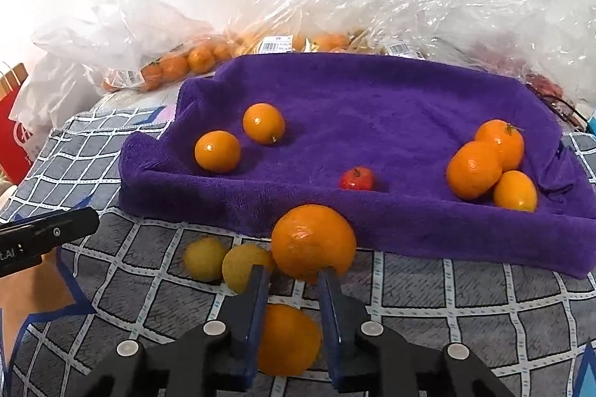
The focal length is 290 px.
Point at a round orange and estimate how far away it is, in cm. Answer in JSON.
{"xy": [311, 239], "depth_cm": 12.8}
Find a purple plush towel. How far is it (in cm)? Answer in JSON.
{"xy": [399, 118], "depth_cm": 23.8}
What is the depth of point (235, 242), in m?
0.17
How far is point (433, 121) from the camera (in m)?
0.23
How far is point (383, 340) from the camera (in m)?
0.07
